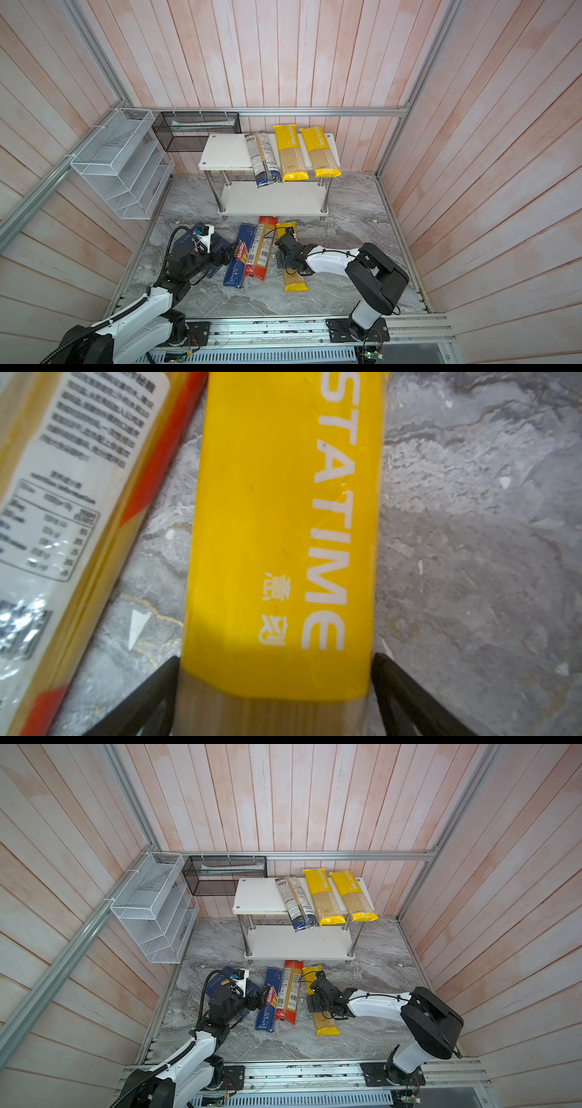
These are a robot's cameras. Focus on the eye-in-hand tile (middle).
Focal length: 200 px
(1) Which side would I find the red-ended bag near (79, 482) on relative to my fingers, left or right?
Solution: With respect to the fingers, the red-ended bag near (79, 482) is located on the left.
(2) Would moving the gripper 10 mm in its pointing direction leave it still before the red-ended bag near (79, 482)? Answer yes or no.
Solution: Yes
